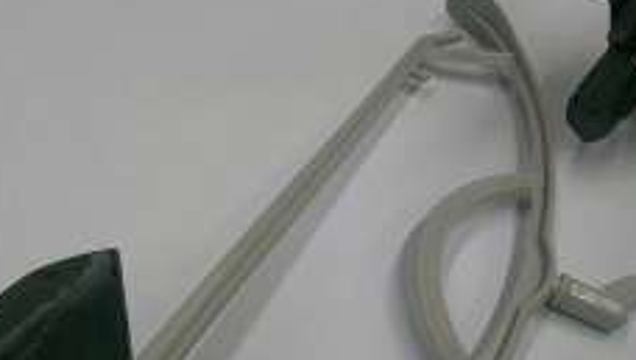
point (391,9) vs point (598,132) closest = point (598,132)
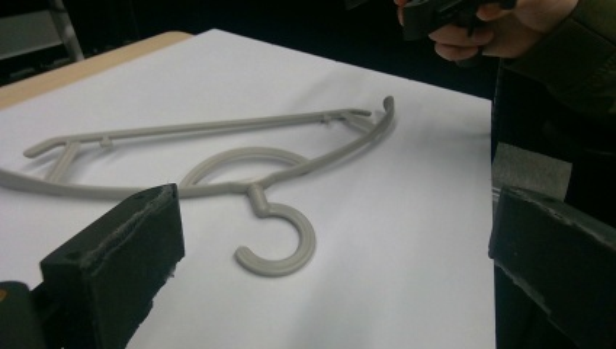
point (16,301) vs point (37,263) closest = point (16,301)
